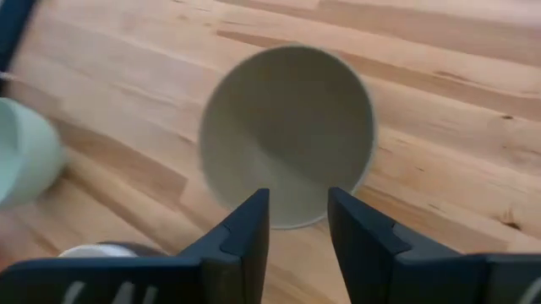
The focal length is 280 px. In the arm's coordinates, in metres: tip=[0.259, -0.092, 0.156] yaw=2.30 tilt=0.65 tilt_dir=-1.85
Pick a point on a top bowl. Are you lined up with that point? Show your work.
Top bowl: at (288, 134)
Spot straight below the gripper: (352, 200)
Offset right in the picture: about -0.063 m
Offset up in the picture: about 0.069 m
Picture right, in the arm's axes = (cos(yaw), sin(yaw)) = (cos(2.30), sin(2.30)) = (-0.666, 0.746)
Picture up, in the arm's axes = (-sin(yaw), cos(yaw)) = (-0.746, -0.666)
Move = offset right * picture right + offset up * picture up = -0.063 * (-0.666, 0.746) + 0.069 * (-0.746, -0.666) = (-0.010, -0.093) m
Goal = tip + move = (0.259, -0.092) + (-0.010, -0.093) = (0.249, -0.185) m
Distance to move = sqrt((-0.010)^2 + (-0.093)^2) = 0.094 m
Lined up (within 0.02 m)? 0.094 >= 0.02, so no
